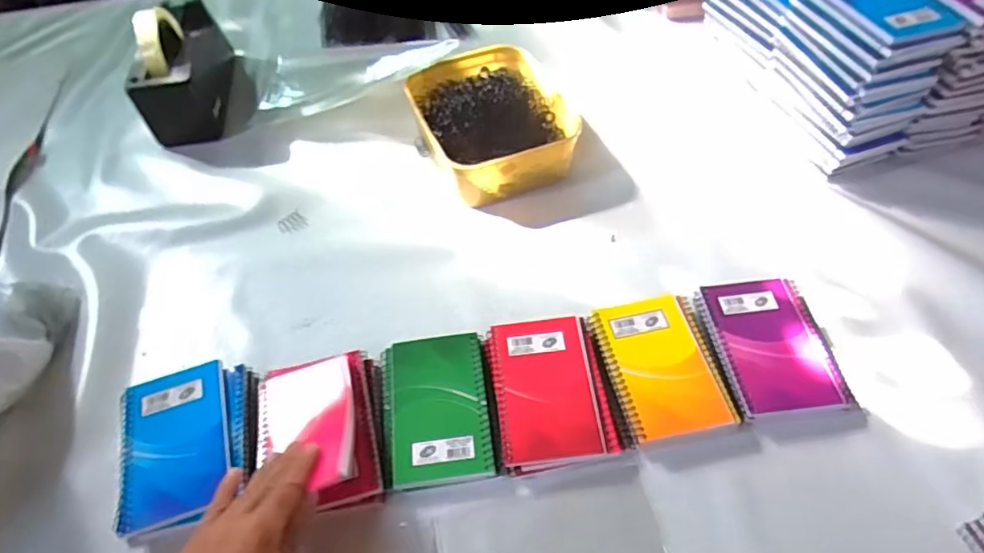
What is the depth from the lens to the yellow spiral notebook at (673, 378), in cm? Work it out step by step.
Edges: (637, 300), (688, 434)
True size across the view ≈ 12.6 cm
Size in the image = √((688 − 637)² + (434 − 300)²) = 143 px
Focal length ≈ 580 px
Distance = focal length × true size / size in the image = 580 × 12.6 / 143 = 51.1 cm
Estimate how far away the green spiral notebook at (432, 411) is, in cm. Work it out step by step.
Edges: (439, 335), (439, 484)
True size across the view ≈ 12.9 cm
Size in the image = 484 − 335 = 149 px
Distance = focal length × true size / size in the image = 580 × 12.9 / 149 = 50.2 cm
